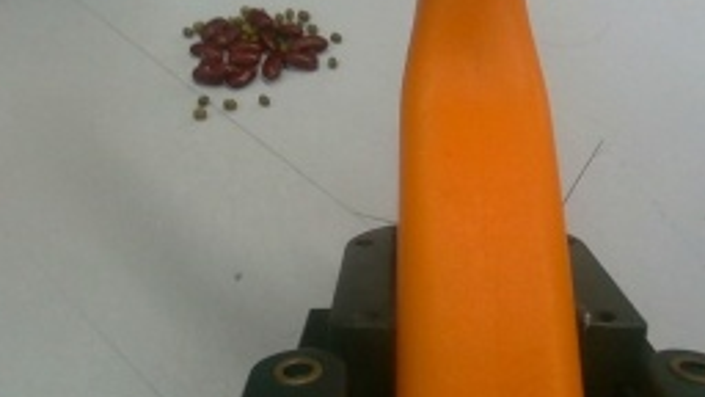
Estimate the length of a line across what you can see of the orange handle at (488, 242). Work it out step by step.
True size ≈ 2.3 cm
Opposite edges: (400, 242), (565, 242)
Apparent size = 565 − 400 = 165 px
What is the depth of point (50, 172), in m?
0.229
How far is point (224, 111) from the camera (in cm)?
25.2
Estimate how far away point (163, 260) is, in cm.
21.2
